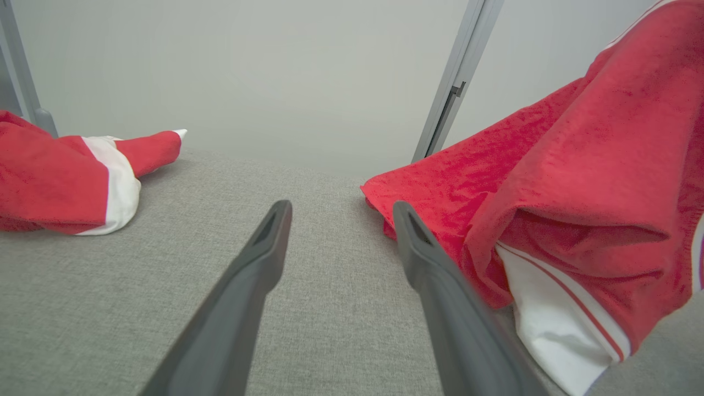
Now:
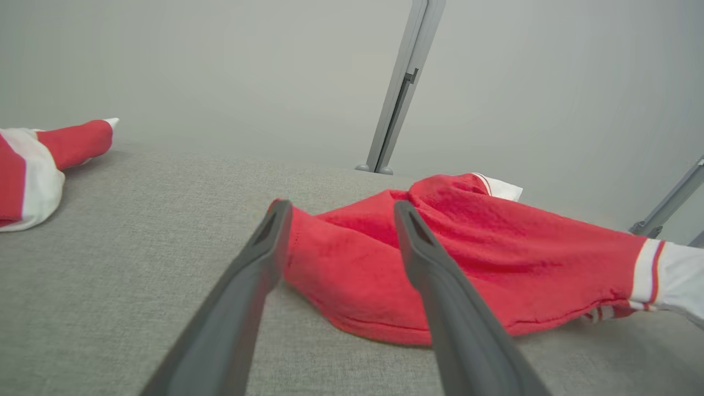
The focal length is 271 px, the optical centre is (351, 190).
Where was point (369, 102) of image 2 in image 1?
[413, 114]
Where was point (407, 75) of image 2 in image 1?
[453, 88]
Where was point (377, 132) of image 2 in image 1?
[419, 144]
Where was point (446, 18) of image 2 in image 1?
[498, 31]
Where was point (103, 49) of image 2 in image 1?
[165, 61]
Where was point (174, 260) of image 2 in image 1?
hidden
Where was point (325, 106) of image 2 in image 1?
[369, 117]
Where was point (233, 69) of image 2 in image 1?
[283, 81]
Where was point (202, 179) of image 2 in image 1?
[260, 189]
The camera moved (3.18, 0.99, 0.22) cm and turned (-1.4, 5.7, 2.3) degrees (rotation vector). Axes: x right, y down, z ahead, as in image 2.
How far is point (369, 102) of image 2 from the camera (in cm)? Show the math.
In image 1: (413, 114)
Lens distortion: small
Without the rotation = (413, 114) rotated by (1.4, -5.7, -2.3) degrees = (382, 106)
Parallax in x = 382 - 369 = 13 px
Pixels from centre = 382 - 351 = 31 px
Depth = (focal length * move right - pixels from centre * move ahead) / parallax = (271 * 3.18 - 31 * 0.22) / 13 = (861.78 - 6.82) / 13 = 854.96 / 13 = 65.8 cm
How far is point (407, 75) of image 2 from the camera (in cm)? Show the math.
In image 1: (453, 88)
Lens distortion: small
Without the rotation = (453, 88) rotated by (1.4, -5.7, -2.3) degrees = (420, 80)
Parallax in x = 420 - 407 = 13 px
Pixels from centre = 420 - 351 = 69 px
Depth = (focal length * move right - pixels from centre * move ahead) / parallax = (271 * 3.18 - 69 * 0.22) / 13 = (861.78 - 15.18) / 13 = 846.6 / 13 = 65.1 cm
